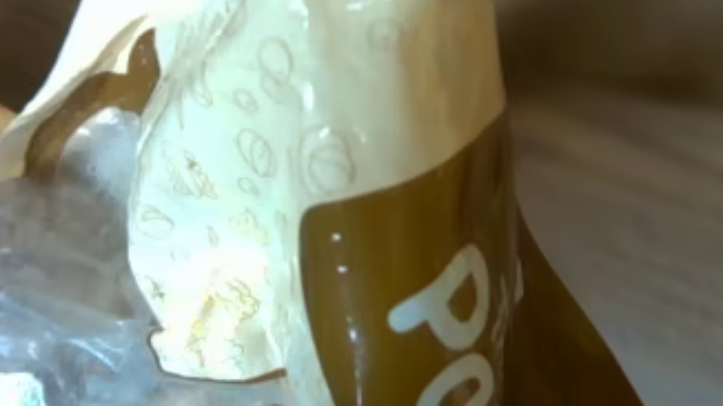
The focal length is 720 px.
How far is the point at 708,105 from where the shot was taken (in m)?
0.188

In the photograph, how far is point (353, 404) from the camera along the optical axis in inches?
2.73

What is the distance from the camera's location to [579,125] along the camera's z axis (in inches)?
8.29

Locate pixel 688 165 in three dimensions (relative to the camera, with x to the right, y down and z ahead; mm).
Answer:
(92, -11, 194)

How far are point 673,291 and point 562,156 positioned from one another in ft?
0.170

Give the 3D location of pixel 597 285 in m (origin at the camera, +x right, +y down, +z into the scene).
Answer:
(0.073, 0.025, 0.216)

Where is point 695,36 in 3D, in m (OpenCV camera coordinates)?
(0.092, -0.046, 0.187)

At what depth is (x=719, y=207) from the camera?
19.1 cm

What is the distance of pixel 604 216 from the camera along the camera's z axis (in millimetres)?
211

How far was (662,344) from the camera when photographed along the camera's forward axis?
0.207 meters

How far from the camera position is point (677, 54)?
7.48 inches

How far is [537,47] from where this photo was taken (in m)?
0.214

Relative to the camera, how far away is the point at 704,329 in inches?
7.83
